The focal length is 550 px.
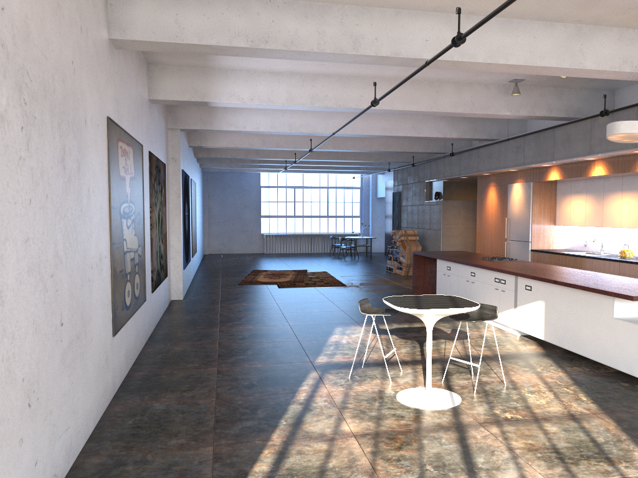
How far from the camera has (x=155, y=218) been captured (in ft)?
28.8

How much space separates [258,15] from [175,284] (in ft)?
22.9

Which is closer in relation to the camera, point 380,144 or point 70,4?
point 70,4

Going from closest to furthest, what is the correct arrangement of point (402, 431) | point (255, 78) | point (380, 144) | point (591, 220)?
point (402, 431), point (255, 78), point (591, 220), point (380, 144)

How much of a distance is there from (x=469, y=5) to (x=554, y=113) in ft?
14.6

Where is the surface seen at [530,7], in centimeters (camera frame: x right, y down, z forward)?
(199, -258, 585)

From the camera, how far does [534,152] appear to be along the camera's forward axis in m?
10.4

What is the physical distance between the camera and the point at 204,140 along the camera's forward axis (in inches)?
548

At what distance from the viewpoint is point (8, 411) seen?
2.77 meters

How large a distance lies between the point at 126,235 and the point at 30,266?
3.13 m

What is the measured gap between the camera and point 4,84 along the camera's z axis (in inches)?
109

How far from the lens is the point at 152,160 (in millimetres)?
8550

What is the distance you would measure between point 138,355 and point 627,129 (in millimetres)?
6273

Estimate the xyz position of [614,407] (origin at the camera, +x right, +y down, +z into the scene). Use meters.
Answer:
(2.51, 1.45, 5.10)

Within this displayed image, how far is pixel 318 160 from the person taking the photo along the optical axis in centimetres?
1751

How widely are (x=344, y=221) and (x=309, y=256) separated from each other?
11.4 ft

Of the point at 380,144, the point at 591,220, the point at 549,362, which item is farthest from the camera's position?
the point at 380,144

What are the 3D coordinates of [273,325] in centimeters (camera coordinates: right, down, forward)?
(-110, 118, 880)

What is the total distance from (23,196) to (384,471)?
2849 millimetres

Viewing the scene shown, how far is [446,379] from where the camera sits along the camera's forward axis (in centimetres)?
593

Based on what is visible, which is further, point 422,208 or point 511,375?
point 422,208

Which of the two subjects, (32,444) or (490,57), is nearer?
(32,444)

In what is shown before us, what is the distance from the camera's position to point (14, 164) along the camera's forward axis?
289cm
